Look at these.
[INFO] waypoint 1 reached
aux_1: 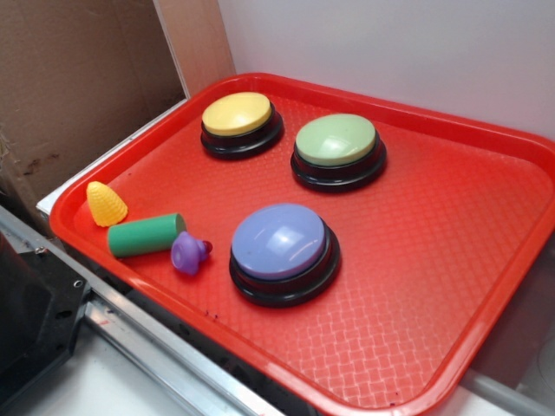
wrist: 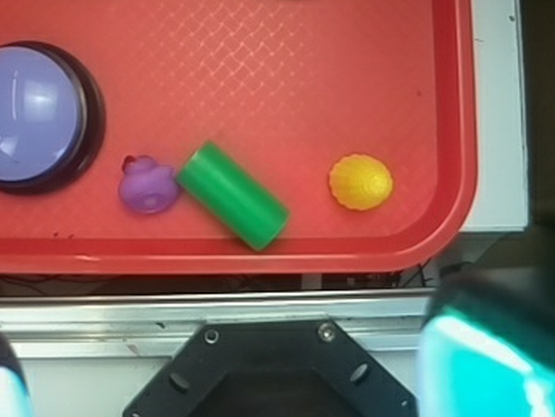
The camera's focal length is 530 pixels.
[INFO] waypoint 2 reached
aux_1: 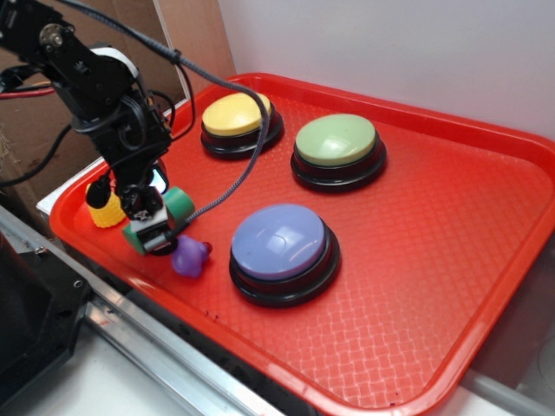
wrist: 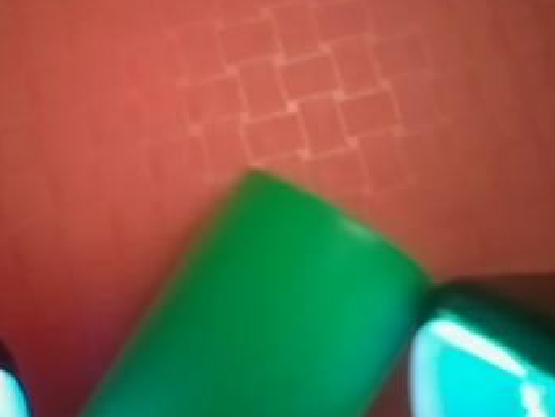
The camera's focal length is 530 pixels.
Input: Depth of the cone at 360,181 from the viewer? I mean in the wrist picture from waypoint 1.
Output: 296 mm
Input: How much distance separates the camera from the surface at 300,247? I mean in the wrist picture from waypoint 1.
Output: 306 mm
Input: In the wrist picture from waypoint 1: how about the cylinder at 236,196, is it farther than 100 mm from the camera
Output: yep
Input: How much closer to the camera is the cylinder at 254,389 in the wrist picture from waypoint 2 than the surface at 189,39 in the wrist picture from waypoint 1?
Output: 235 mm
